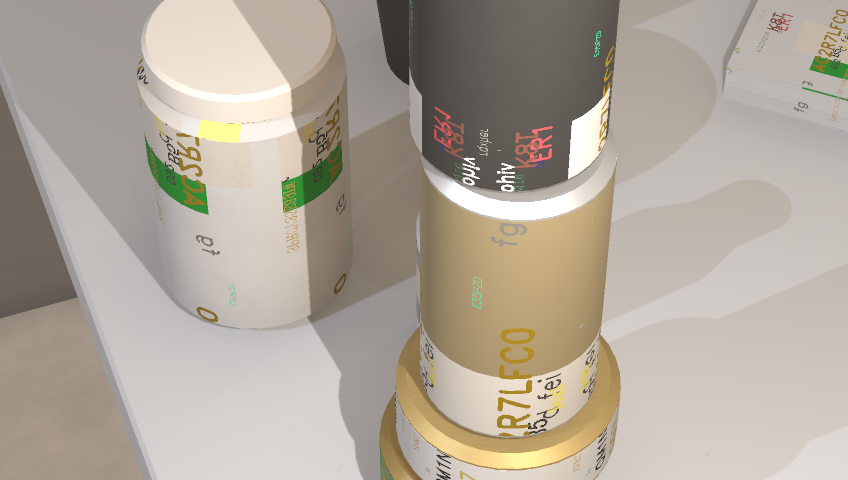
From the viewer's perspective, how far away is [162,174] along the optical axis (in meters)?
0.846

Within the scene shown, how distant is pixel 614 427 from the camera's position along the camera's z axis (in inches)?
31.20

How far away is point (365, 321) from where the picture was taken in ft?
2.957

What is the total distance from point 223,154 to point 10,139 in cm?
114.4

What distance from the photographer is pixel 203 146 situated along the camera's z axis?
0.815m

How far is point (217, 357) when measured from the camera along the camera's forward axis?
2.911ft

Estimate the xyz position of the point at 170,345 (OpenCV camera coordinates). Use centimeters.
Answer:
(-10.7, 4.5, 89.2)

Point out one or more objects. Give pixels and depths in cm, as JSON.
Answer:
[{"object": "can", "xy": [513, 298], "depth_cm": 70.9}]

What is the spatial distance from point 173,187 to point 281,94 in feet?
0.231

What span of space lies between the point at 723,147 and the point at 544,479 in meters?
0.259

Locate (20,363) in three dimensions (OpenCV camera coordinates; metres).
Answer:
(-0.390, 0.119, 2.035)

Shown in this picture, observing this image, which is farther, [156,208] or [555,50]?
[156,208]

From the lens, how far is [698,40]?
3.367 ft

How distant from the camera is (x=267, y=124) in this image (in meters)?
0.812

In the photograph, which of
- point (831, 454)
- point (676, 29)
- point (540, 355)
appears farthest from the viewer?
point (676, 29)

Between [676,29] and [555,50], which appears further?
[676,29]

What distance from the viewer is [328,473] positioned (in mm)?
846

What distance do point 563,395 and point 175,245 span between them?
20.0 centimetres
